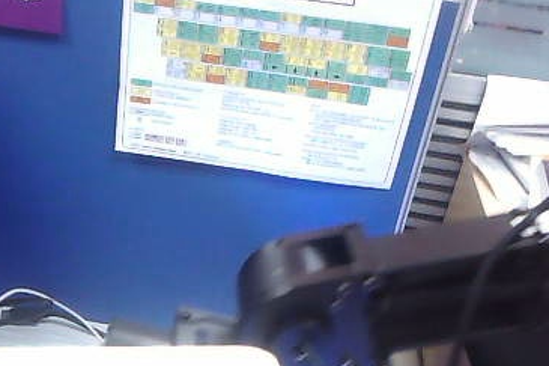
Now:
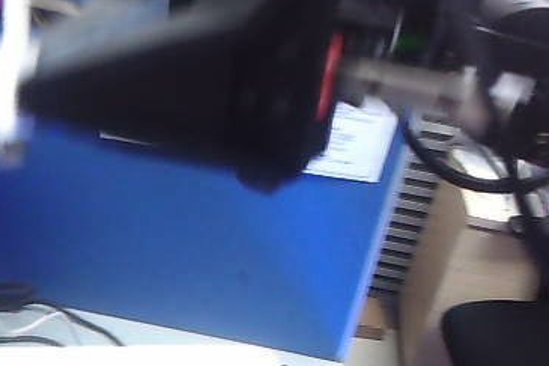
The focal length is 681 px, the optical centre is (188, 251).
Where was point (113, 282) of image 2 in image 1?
[129, 293]
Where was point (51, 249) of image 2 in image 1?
[67, 262]
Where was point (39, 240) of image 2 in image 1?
[55, 253]
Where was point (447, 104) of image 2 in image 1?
moved
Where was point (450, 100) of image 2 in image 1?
moved
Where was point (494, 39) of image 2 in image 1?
moved
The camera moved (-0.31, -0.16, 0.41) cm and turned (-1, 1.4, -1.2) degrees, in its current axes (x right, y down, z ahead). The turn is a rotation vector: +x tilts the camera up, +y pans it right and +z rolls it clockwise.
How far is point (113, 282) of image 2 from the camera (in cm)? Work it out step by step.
In image 1: (129, 293)
Lens distortion: small
With the camera's turn undone = (129, 293) rotated by (1, -1.4, 1.2) degrees = (112, 280)
Disparity in y = 280 - 282 = -2 px, too small to triangulate
Depth by eye ~ 82.8 cm
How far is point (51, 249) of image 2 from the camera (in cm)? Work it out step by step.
In image 1: (67, 262)
Lens distortion: small
With the camera's turn undone = (67, 262) rotated by (1, -1.4, 1.2) degrees = (50, 247)
Disparity in y = 247 - 249 = -2 px, too small to triangulate
Depth by eye ~ 81.6 cm
